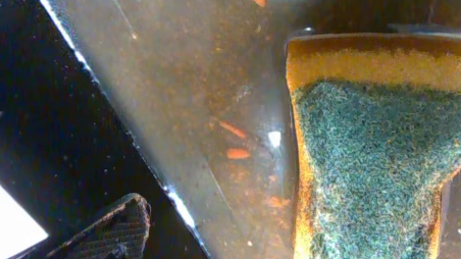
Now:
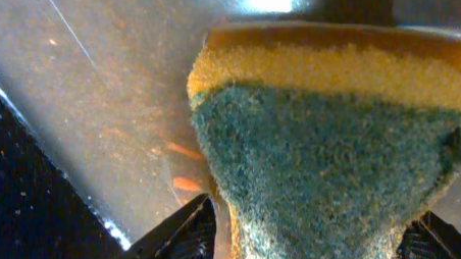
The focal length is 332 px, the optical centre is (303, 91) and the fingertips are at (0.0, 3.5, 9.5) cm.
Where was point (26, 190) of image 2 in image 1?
[110, 154]
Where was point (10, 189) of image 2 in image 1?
[99, 152]
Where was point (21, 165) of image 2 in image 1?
[107, 133]
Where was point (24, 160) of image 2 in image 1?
[108, 130]
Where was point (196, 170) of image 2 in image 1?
[243, 144]
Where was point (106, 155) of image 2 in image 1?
[170, 129]
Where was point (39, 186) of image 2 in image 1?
[118, 151]
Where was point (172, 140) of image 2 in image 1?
[225, 119]
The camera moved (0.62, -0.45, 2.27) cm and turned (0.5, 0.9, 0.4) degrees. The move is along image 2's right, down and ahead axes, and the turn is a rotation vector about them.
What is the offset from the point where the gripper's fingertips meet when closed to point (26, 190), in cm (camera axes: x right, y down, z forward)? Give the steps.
Same point in image 1: (110, 154)
Lens distortion: small
Without the rotation = (110, 154) rotated by (-0.5, -0.9, -0.4) degrees = (103, 159)
Parallax in x = 103 - 26 = 77 px
Pixels from centre = 103 - 303 = -200 px
Depth = (focal length * move right - pixels from centre * move ahead) / parallax = (332 * 0.62 - (-200) * 2.27) / 77 = (205.84 - (-454)) / 77 = 659.84 / 77 = 8.6 cm
Right of the camera = (x - centre x) * depth / focal length = (26 - 303) * 8.6 / 332 = -7.2 cm
Down from the camera = (y - centre y) * depth / focal length = (190 - 91) * 8.6 / 332 = 2.6 cm
Offset = (right, down, depth) - fingertips = (-7.2, 2.6, 8.6) - (0.0, 3.5, 9.5) = (-7.2, -0.9, -0.9) cm
Between the fingers? no
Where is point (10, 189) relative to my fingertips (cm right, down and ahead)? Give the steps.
Same point in image 1: (99, 152)
Lens distortion: small
Without the rotation = (99, 152) rotated by (-0.5, -0.9, -0.4) degrees = (92, 157)
Parallax in x = 92 - 10 = 82 px
Pixels from centre = 92 - 303 = -211 px
Depth = (focal length * move right - pixels from centre * move ahead) / parallax = (332 * 0.62 - (-211) * 2.27) / 82 = (205.84 - (-478.97)) / 82 = 684.81 / 82 = 8.4 cm
Right of the camera = (x - centre x) * depth / focal length = (10 - 303) * 8.4 / 332 = -7.4 cm
Down from the camera = (y - centre y) * depth / focal length = (189 - 91) * 8.4 / 332 = 2.5 cm
Offset = (right, down, depth) - fingertips = (-7.4, 2.5, 8.4) - (0.0, 3.5, 9.5) = (-7.4, -1.0, -1.1) cm
Between the fingers? no
